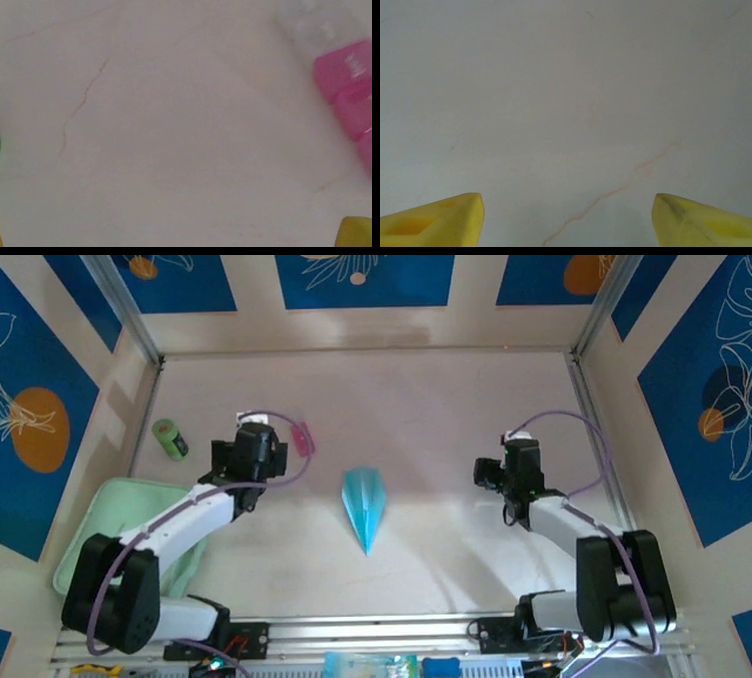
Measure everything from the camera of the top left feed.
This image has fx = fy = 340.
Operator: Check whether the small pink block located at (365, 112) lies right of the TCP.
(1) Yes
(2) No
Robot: 1
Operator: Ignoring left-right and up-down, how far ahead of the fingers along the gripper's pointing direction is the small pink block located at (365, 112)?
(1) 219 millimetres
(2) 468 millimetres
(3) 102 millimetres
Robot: 3
